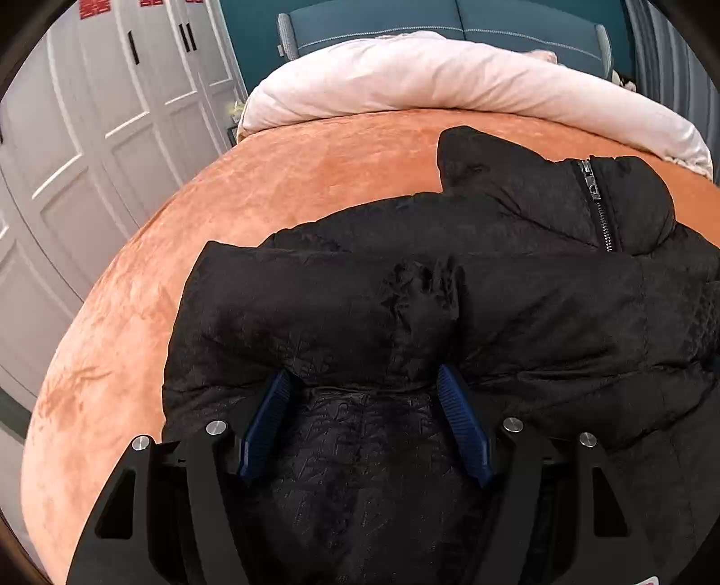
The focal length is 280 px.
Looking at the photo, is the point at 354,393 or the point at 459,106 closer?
the point at 354,393

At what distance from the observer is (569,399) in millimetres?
86

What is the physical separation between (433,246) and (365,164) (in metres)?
0.25

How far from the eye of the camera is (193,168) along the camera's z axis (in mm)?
1181

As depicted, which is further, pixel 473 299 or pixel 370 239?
pixel 370 239

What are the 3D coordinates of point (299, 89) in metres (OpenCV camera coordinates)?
(-0.164, -0.592, 0.591)

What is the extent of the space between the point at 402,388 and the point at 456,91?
0.71m

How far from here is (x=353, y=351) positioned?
10.7 cm

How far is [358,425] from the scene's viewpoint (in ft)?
0.32

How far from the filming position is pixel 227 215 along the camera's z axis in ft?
1.01

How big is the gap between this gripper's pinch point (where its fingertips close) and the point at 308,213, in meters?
0.19

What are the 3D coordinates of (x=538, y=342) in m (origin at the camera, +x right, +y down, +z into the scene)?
(0.073, 0.016, 0.096)

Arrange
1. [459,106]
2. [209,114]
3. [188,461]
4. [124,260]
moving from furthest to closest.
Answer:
[209,114] → [459,106] → [124,260] → [188,461]

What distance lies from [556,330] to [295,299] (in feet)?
0.35

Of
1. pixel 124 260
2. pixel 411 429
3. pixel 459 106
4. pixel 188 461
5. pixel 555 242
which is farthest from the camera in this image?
pixel 459 106

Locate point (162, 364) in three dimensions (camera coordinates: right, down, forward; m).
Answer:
(-0.147, 0.045, 0.169)

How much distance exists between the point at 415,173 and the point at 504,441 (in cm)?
29.5

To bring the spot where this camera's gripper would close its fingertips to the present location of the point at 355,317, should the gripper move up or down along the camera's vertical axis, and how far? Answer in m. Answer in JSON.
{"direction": "up", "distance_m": 0.030}

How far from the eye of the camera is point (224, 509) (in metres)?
0.04

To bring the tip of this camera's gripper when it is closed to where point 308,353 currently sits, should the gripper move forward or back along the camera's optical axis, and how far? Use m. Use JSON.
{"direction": "back", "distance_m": 0.021}

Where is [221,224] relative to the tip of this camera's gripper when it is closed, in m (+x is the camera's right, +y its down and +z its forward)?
(-0.163, -0.130, 0.164)

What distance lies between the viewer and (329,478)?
7.7 cm

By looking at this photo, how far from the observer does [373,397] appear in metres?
0.11

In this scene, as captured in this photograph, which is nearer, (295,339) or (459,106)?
(295,339)

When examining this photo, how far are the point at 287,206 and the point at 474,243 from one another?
21.8 centimetres

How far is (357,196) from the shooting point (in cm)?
27.2

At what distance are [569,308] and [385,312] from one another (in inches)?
3.06
